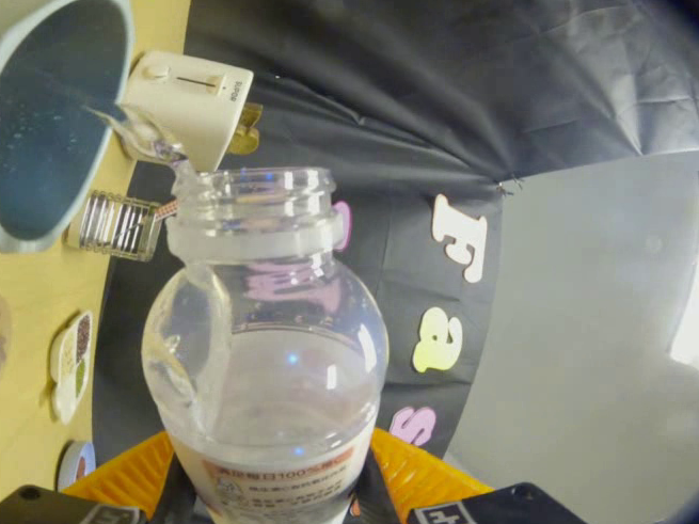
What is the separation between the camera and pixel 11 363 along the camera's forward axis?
0.537ft

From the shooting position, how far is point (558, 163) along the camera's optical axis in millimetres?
1239

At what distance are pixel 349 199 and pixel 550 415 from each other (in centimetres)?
124.0

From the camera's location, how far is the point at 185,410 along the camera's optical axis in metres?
0.070

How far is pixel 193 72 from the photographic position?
0.343 meters

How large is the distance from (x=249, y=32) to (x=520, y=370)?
162.0cm

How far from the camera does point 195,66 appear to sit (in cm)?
34.6

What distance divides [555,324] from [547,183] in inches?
27.79

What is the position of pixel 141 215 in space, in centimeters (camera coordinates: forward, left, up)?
(33.8, 22.8, 6.5)

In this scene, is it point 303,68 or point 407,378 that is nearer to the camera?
point 303,68

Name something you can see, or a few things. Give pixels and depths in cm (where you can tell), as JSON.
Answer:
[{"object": "black cloth wall", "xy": [402, 81], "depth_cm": 87.7}, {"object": "clear plastic bottle", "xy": [266, 359]}, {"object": "ribbed clear glass", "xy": [116, 224]}, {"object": "white toaster", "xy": [189, 102], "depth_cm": 34.4}]

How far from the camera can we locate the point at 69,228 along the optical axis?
0.883 feet

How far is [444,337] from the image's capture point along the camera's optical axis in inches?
47.74

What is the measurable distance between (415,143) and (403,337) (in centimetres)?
76.7

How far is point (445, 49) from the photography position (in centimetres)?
72.5

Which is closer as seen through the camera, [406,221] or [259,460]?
[259,460]

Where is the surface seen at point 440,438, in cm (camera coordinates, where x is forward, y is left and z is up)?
(119.7, -39.6, -77.9)

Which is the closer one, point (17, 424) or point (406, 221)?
point (17, 424)
